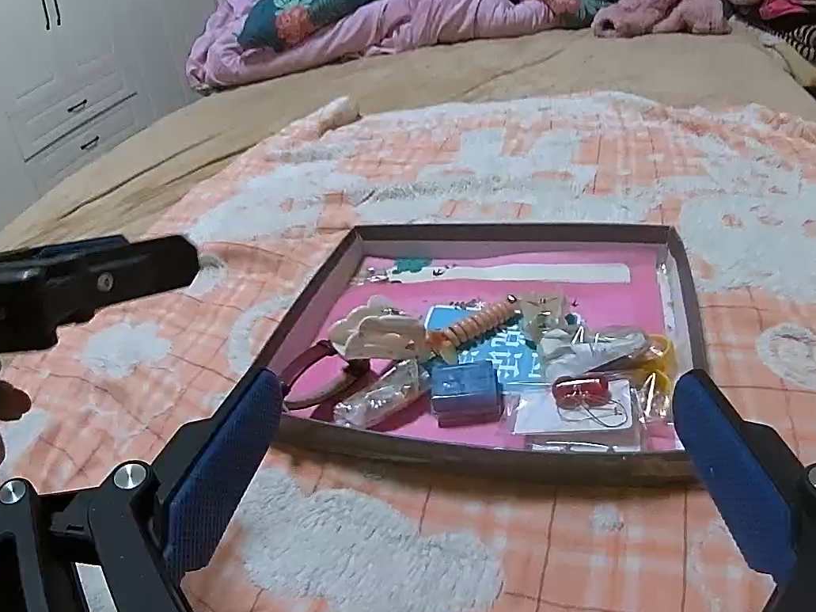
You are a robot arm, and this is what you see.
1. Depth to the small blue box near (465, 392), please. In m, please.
approx. 0.29 metres
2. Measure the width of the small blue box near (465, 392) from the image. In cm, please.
approx. 4 centimetres
